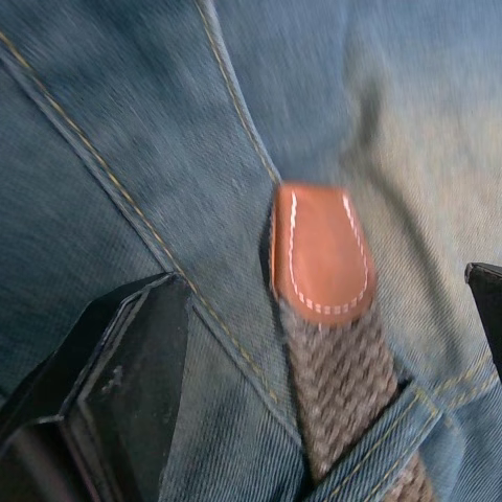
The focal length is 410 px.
**Can u tell how long the braided belt at (x=327, y=315) is
[inches] Answer in a sentence.**
The longest measurement of the braided belt at (x=327, y=315) is around 2.8 in.

**At what distance from the camera does the braided belt at (x=327, y=315) appear in inches? Answer in a sentence.**
As far as I can tell, the braided belt at (x=327, y=315) is 4.3 in from the camera.

